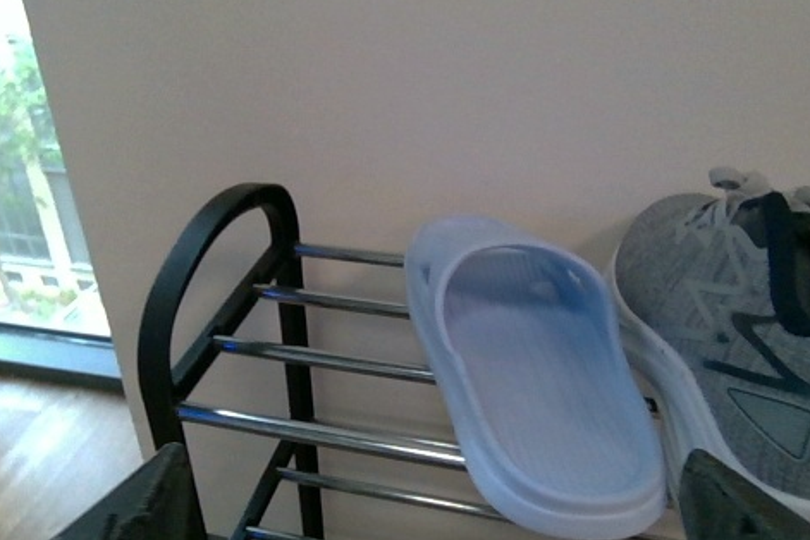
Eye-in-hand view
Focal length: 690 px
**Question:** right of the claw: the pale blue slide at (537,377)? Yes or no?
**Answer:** yes

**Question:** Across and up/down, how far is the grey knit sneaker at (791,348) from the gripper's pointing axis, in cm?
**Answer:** Go 13.1 cm to the right and 5.5 cm down.

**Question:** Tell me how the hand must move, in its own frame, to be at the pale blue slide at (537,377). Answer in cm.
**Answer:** Using the gripper's own axes, the move from the fingertips to the pale blue slide at (537,377) is 6.8 cm to the right, 12.4 cm down and 19.7 cm forward.

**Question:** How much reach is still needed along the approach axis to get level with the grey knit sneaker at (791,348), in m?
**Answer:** Looks like 0.118 m.

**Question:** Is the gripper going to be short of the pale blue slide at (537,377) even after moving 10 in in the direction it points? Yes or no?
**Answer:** no

